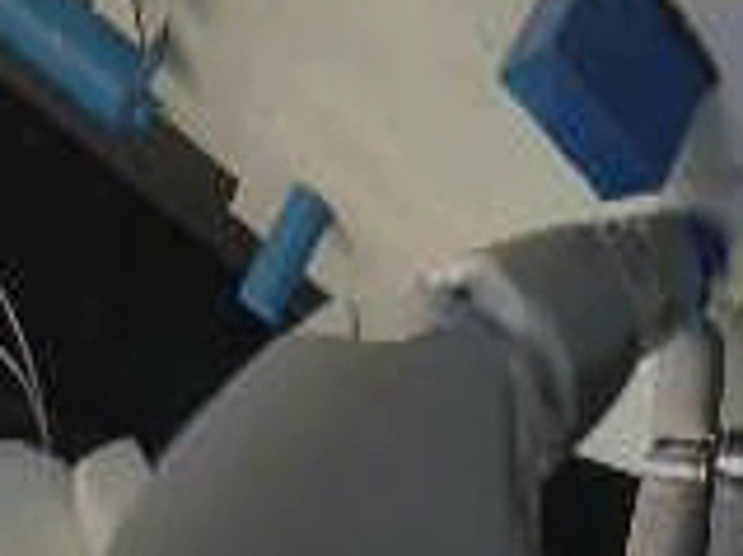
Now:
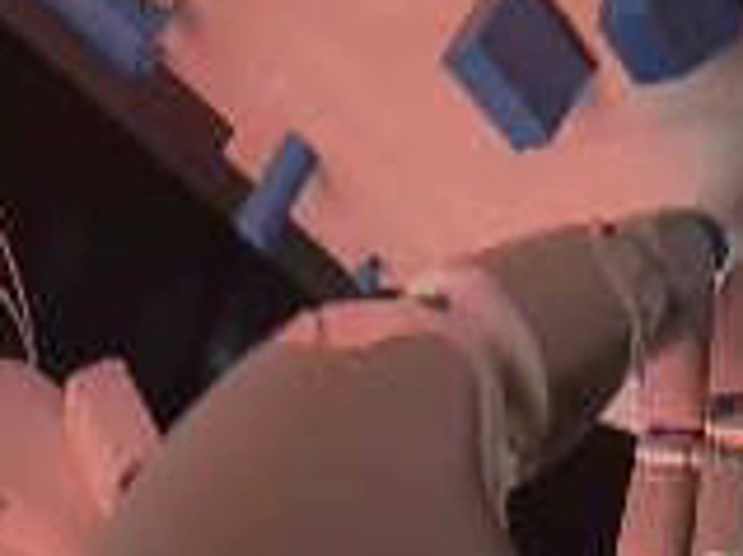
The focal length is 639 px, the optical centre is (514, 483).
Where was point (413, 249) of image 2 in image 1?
hidden
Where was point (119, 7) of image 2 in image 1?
[97, 51]
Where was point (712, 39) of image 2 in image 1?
out of view
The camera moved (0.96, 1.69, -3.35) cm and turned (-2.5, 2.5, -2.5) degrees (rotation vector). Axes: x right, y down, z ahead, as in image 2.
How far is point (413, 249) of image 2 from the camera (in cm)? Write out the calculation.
Match in image 1: hidden, so can't triangulate
Depth by eye ≈ 27.6 cm
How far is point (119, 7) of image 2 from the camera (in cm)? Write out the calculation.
Match in image 1: (97, 51)
Lens distortion: too large to triangulate
Depth by eye ≈ 18.7 cm
